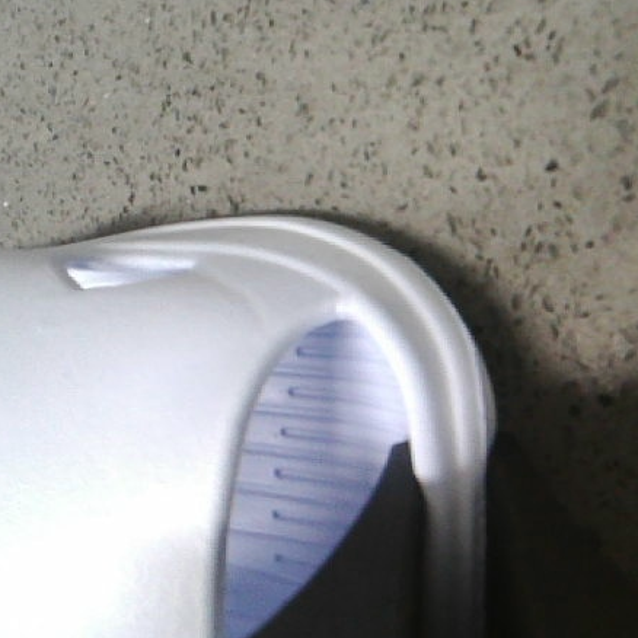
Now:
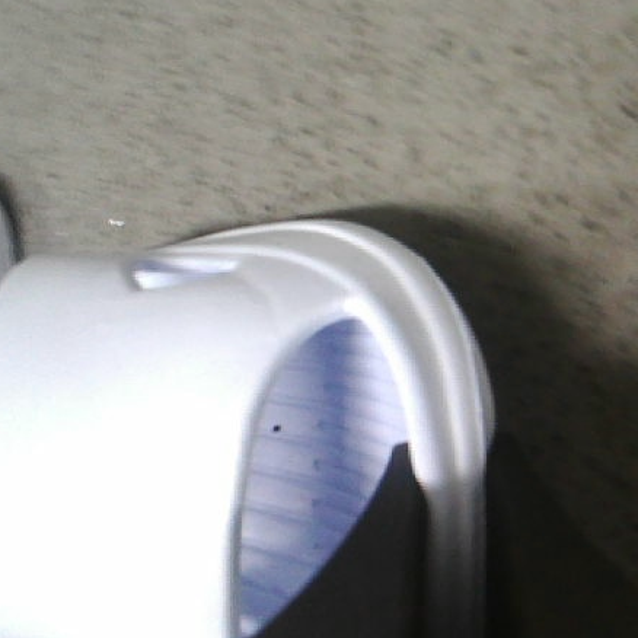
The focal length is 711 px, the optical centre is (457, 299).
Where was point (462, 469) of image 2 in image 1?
moved
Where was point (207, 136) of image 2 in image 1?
[97, 107]
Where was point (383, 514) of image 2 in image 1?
on the gripper
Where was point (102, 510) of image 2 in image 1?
out of view
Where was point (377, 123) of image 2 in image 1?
[272, 85]
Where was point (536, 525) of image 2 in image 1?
on the gripper
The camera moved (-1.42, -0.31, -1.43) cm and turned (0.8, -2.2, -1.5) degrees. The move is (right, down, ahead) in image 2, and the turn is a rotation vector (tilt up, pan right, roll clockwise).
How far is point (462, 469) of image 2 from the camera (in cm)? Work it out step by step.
Match in image 1: it moved, so can't triangulate
Depth by eye ≈ 10.0 cm
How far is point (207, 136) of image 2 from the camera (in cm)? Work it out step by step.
Match in image 1: (97, 107)
Lens distortion: small
With the camera's turn undone = (97, 107) rotated by (-0.8, 2.2, 1.5) degrees = (137, 112)
Shift in x = 137 - 207 = -70 px
Pixels from centre = 137 - 457 = -320 px
Depth = (focal length × move right - pixels from centre × move ahead) / shift = (711 × (-1.42) - (-320) × (-1.43)) / (-70) = (-1009.62 - 457.6) / (-70) = -1467.22 / (-70) = 21.0 cm
